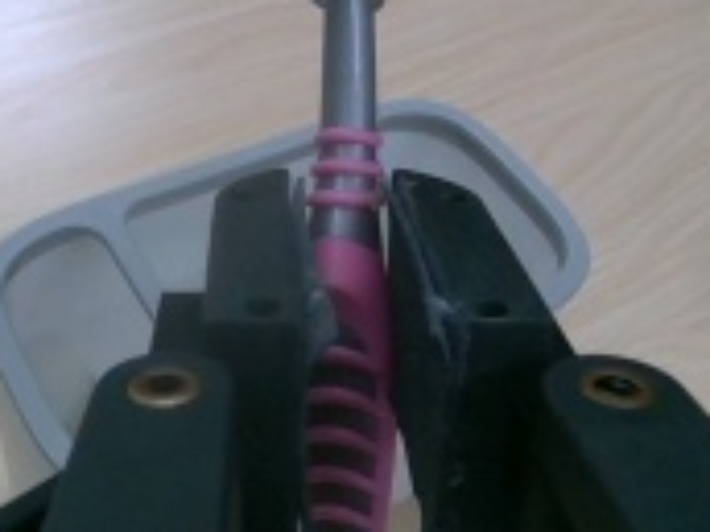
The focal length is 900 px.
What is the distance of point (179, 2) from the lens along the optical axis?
0.459 m

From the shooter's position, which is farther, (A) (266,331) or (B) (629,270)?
(B) (629,270)

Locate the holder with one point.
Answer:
(497, 191)

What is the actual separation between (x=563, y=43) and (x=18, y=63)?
29.9cm

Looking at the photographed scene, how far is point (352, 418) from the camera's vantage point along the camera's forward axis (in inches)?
3.72

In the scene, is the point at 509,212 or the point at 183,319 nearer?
the point at 183,319

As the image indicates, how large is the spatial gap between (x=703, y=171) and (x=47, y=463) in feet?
1.265

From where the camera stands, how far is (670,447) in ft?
0.222

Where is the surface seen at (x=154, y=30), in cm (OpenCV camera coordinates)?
(-10.1, -11.9, 43.7)

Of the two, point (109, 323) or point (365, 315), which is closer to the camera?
point (365, 315)

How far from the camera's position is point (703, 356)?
0.386 m

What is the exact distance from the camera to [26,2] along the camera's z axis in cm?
43.0

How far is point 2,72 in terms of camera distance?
393mm

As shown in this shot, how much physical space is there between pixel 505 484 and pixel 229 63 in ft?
1.248

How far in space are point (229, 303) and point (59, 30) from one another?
1.267 ft

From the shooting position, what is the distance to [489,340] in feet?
0.257

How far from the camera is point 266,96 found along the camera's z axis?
16.73 inches

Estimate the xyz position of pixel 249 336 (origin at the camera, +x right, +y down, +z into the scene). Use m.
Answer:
(-0.009, 0.006, 0.076)
